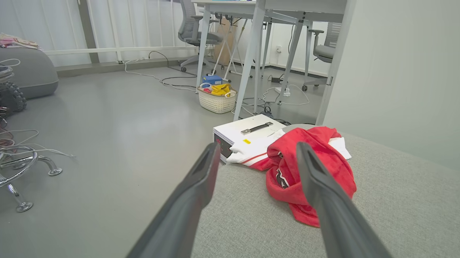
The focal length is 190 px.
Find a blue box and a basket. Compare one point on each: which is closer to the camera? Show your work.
Blue box: pixel (213, 79), depth ≈ 160.7 cm
Basket: pixel (219, 104), depth ≈ 139.2 cm
Comparison: 139.2 < 160.7
Answer: basket
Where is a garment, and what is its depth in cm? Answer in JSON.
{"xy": [282, 174], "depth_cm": 28.0}
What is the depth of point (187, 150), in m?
1.028
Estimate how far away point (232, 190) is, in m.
0.323
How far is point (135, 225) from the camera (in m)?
0.634
